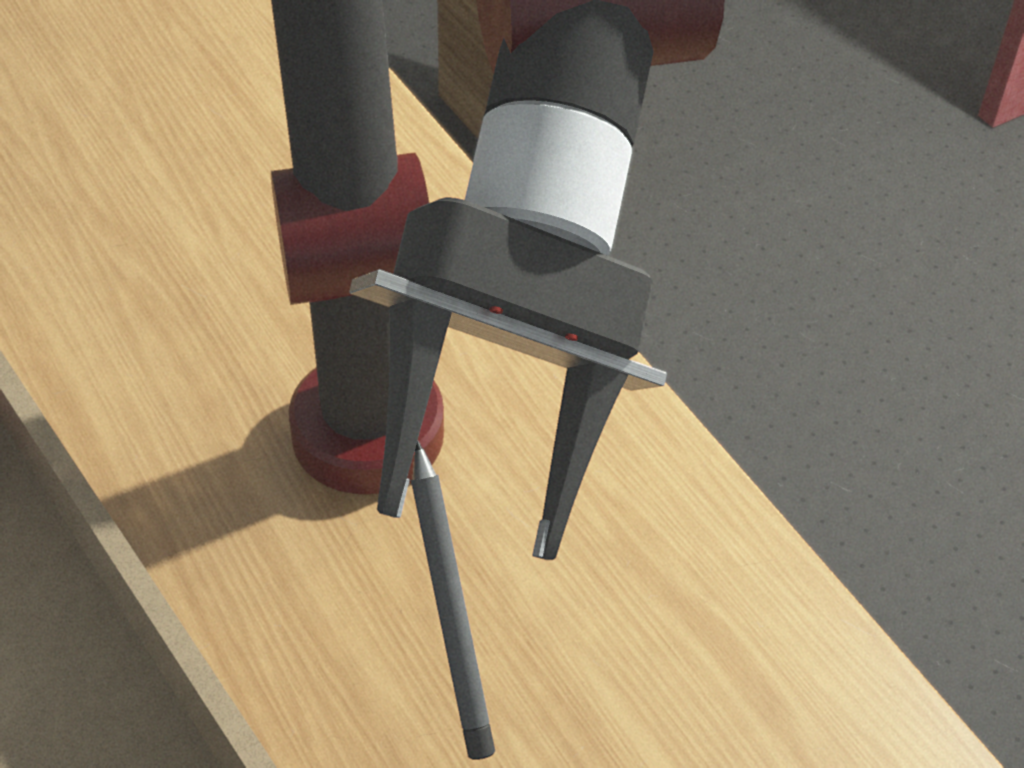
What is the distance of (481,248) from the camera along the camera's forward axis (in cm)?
57.7

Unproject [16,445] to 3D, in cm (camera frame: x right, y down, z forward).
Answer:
(-33.8, 4.2, 106.1)

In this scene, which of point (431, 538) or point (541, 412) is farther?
point (541, 412)

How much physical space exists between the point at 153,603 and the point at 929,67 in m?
1.804

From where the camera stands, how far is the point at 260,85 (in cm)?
132.4

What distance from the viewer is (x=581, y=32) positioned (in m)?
0.599

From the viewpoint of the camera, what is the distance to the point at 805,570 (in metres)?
1.012

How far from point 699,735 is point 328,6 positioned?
47.3 cm

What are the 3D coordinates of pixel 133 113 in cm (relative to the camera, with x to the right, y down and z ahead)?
(-31.5, -22.5, 129.7)

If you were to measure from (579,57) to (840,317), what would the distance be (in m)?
1.482

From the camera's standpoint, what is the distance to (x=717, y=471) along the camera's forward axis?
1.063m

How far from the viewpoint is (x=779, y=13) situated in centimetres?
245.3

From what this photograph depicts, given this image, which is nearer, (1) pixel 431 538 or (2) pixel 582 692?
(1) pixel 431 538

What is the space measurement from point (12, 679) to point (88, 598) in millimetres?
68

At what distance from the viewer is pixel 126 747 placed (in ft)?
3.003

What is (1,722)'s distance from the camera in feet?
3.032

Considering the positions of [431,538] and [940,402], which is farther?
[940,402]
